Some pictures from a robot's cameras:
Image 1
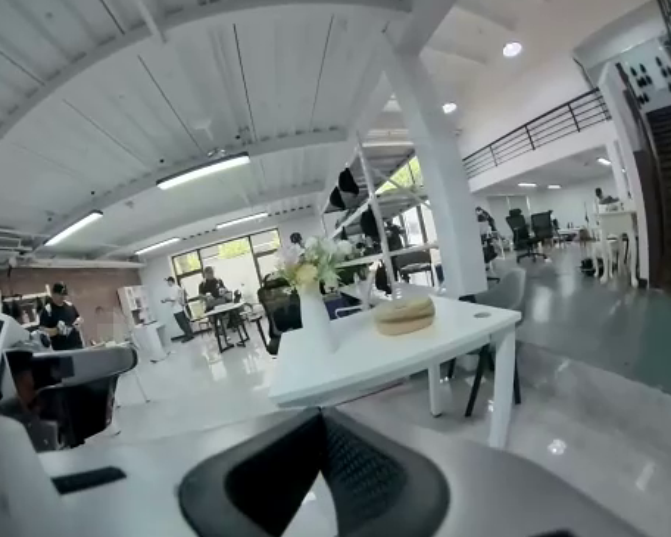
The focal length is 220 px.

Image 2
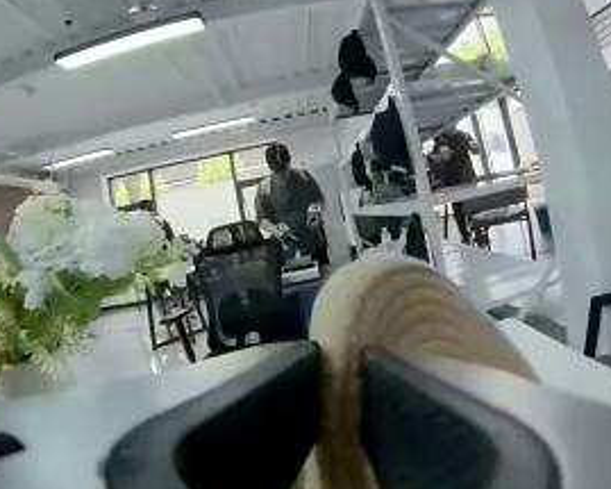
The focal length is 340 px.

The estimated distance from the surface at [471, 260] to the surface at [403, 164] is 1.0m.
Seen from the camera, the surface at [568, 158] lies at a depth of 0.9m.
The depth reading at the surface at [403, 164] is 1.1m.
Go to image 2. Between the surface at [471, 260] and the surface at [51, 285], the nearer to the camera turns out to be the surface at [51, 285].
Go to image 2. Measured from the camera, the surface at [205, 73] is 3.6m away.
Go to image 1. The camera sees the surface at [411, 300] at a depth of 0.8m.
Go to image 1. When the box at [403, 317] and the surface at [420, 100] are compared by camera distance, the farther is the surface at [420, 100].
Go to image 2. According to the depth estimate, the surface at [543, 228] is 3.3m from the camera.
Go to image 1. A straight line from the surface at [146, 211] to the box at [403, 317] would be 4.7m long.
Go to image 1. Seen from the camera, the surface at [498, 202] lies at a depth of 6.6m.
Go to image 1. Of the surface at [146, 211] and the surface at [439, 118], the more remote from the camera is the surface at [146, 211].
